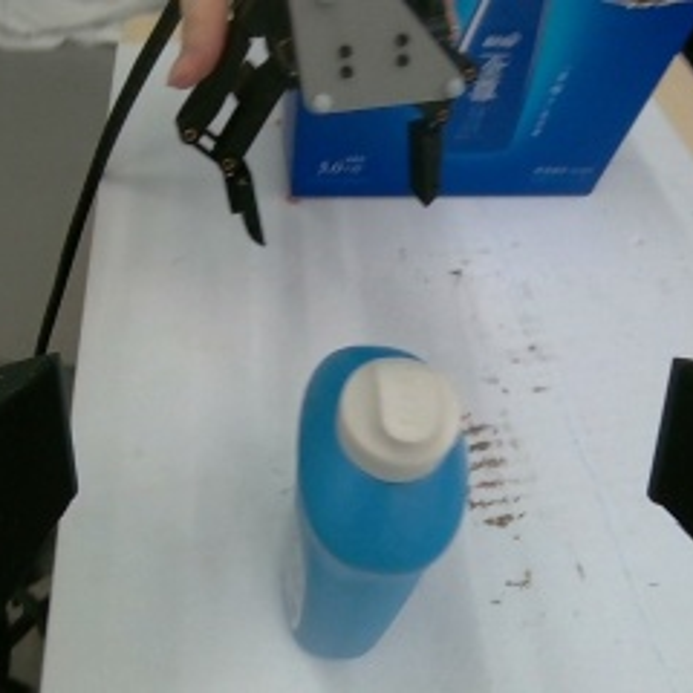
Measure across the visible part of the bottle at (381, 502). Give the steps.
True span ≈ 4.8 cm
Edges: (299, 500), (464, 505)
Apparent span = √((464 - 299)² + (505 - 500)²) = 165 px
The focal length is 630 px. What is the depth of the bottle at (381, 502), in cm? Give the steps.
Depth = focal length · true span / apparent span = 630 · 4.8 / 165 = 18.3 cm
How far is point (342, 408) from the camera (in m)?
0.16
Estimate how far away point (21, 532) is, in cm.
7.9
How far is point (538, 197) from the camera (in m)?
0.50
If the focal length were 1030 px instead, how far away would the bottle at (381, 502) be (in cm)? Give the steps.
Depth = focal length · true span / apparent span = 1030 · 4.8 / 165 = 30.0 cm
